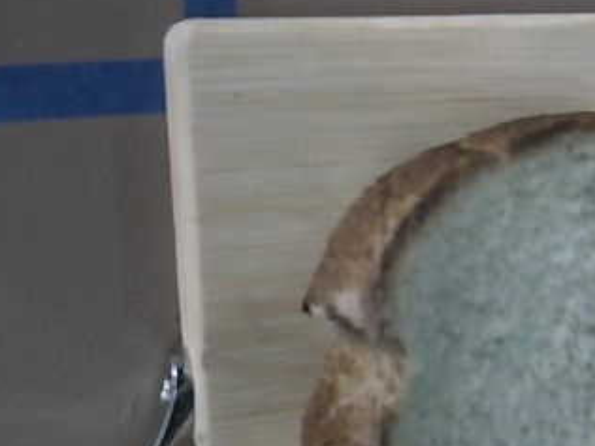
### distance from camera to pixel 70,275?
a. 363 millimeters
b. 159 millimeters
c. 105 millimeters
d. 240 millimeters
b

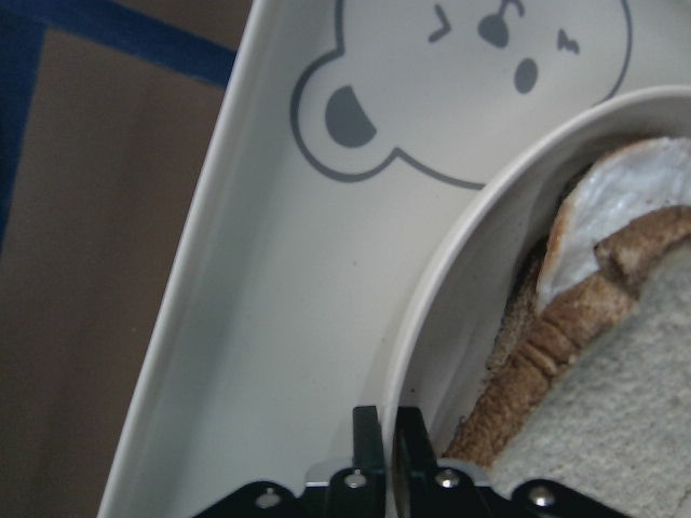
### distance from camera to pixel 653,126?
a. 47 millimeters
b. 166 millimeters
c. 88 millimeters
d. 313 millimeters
b

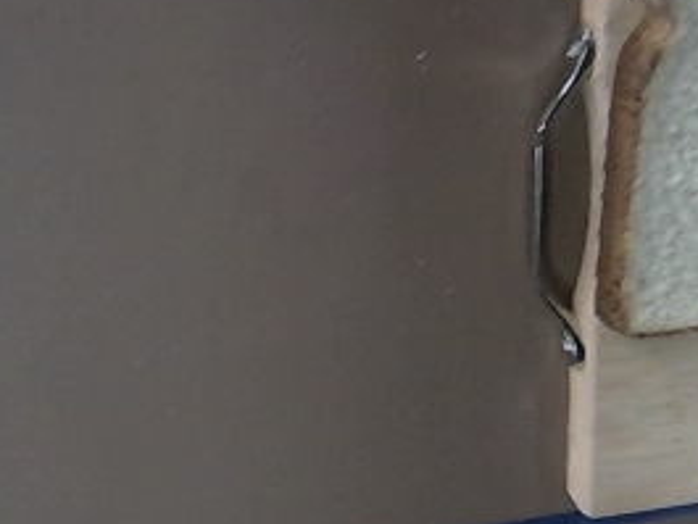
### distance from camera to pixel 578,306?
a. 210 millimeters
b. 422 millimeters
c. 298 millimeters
b

